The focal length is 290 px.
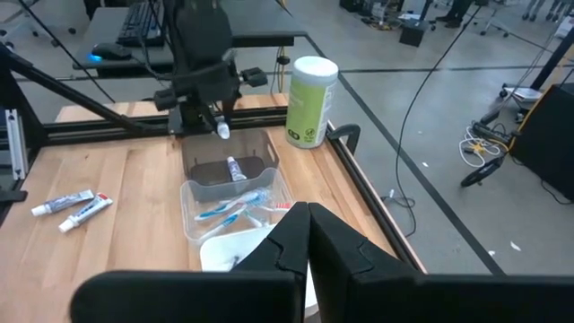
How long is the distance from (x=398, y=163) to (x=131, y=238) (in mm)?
1656

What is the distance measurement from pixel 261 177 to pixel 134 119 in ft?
1.273

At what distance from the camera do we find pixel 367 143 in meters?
1.953

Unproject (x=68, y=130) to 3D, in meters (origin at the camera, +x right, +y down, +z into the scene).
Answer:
(-0.495, -0.071, 0.653)

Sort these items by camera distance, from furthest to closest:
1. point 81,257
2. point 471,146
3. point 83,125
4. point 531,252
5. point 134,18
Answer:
point 471,146 → point 531,252 → point 134,18 → point 83,125 → point 81,257

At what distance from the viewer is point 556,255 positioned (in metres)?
1.436

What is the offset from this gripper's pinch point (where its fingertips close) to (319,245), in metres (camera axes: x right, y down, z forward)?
(-0.001, 0.005, -0.029)

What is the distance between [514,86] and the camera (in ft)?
7.658

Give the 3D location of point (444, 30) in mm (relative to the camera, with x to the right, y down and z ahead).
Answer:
(2072, -1715, 3732)

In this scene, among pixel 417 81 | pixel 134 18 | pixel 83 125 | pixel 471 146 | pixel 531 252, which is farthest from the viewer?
pixel 417 81

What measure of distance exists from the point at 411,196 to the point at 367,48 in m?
2.047

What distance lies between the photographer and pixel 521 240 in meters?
1.480

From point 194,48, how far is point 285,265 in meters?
0.364

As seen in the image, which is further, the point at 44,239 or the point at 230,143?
the point at 230,143

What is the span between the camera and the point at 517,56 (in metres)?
3.169

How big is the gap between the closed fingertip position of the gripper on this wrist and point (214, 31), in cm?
33.3

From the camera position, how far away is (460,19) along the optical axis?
11.668 feet

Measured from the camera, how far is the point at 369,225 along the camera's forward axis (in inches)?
21.97

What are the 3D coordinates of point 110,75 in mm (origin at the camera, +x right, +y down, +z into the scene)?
(-473, -232, 776)

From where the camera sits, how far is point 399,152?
1.908 m

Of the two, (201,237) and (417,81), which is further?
(417,81)

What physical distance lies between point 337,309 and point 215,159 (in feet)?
2.075

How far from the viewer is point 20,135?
57.2 centimetres

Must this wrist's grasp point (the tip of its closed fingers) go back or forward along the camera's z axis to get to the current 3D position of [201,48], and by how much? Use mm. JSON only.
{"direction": "forward", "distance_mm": 258}

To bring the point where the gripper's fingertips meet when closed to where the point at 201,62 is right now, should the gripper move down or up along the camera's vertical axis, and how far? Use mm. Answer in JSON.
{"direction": "up", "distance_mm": 148}

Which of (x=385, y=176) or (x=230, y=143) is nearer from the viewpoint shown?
(x=230, y=143)

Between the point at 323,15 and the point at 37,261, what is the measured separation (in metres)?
4.043
